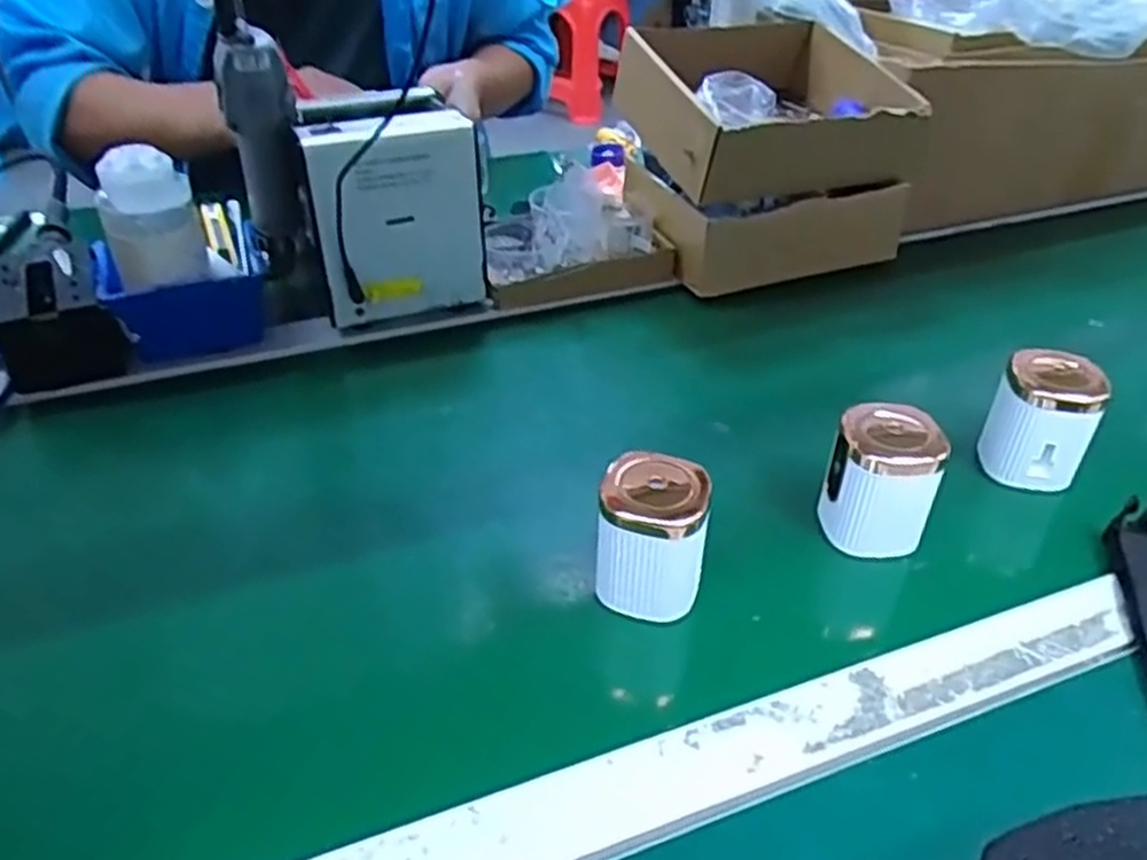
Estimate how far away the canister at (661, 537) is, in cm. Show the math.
Edge pixels: (652, 452), (652, 623)
Physical size ≈ 9.1 cm
Apparent size = 623 − 452 = 171 px
Focal length ≈ 870 px
Depth = focal length × physical size ÷ apparent size = 870 × 9.1 ÷ 171 = 46.3 cm
